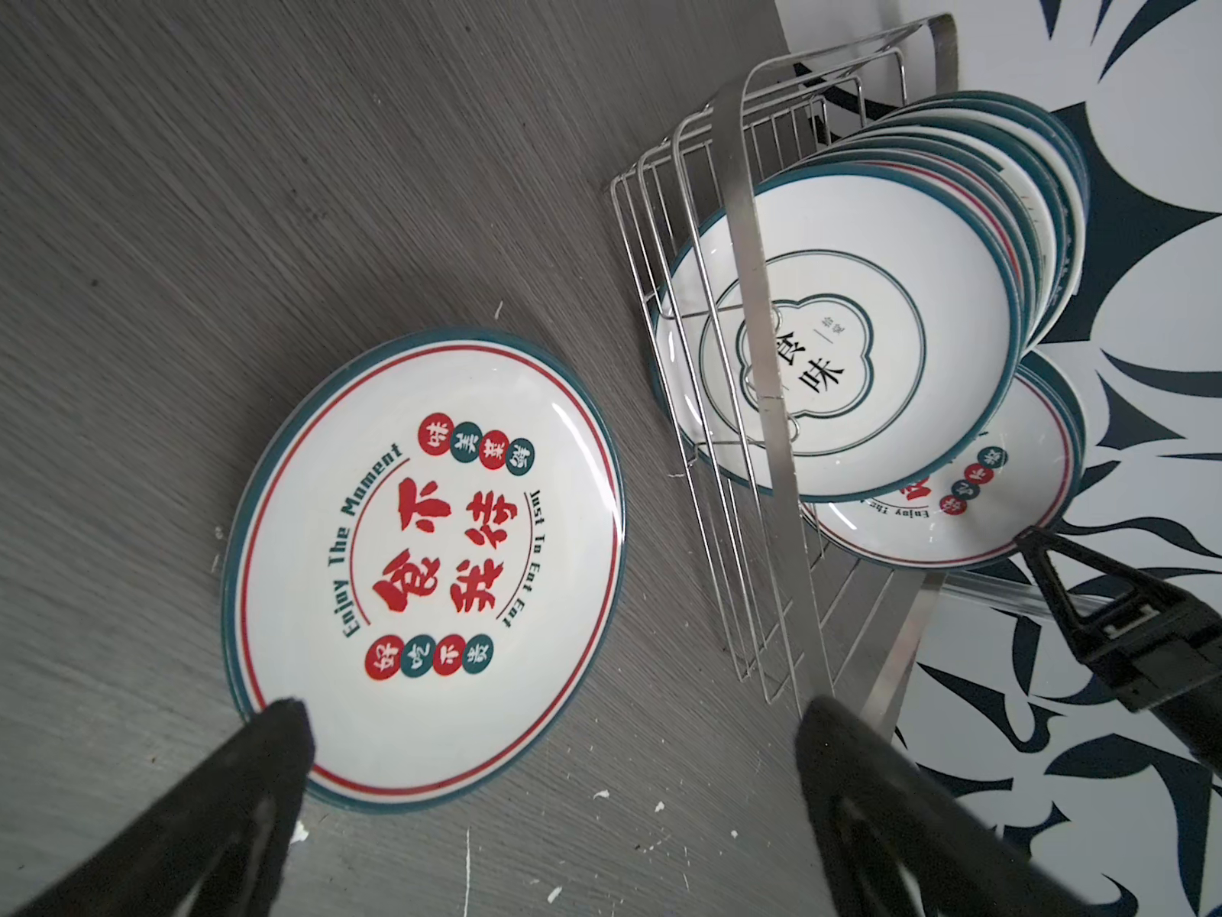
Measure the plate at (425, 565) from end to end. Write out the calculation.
True span ≈ 18.7 cm
Edge pixels: (423, 334), (423, 802)
Apparent span = 802 - 334 = 468 px
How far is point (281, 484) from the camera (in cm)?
18.1
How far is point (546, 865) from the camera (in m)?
0.33
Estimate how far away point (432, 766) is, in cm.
22.6
